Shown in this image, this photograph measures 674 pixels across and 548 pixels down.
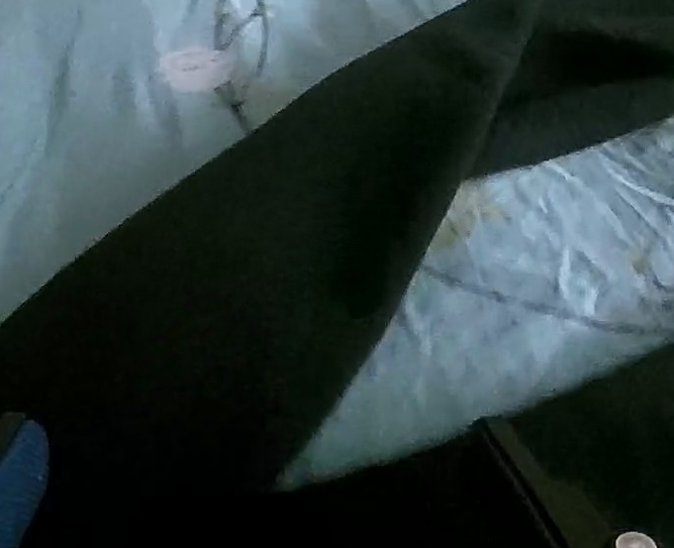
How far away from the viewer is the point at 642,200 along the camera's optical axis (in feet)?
0.71

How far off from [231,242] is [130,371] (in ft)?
0.17

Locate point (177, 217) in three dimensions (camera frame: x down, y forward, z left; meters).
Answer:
(-0.018, 0.192, 0.051)

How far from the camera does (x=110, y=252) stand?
18.6cm

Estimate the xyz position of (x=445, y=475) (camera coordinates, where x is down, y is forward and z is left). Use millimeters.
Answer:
(57, 166, -32)

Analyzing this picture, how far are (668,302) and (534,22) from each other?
0.12 metres

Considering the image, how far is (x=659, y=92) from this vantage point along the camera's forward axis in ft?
0.74

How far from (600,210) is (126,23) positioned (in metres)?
0.23

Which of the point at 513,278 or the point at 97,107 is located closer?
the point at 513,278

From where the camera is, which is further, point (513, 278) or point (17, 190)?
point (17, 190)

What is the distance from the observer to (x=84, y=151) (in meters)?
0.23

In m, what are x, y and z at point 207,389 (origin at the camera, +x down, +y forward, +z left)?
(0.033, 0.170, 0.037)

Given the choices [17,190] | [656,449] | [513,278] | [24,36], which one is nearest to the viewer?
[656,449]

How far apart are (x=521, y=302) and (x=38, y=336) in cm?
15.6

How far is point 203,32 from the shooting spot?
0.26 metres

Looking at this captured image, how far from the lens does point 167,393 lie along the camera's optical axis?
0.550ft

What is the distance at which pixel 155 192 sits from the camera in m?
0.22

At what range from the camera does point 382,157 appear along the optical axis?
0.666 ft

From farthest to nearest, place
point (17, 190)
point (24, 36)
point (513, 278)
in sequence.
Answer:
point (24, 36)
point (17, 190)
point (513, 278)

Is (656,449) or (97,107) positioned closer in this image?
(656,449)

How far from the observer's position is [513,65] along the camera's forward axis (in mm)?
219

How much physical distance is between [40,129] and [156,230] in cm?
10.1

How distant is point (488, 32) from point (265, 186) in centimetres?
10.8
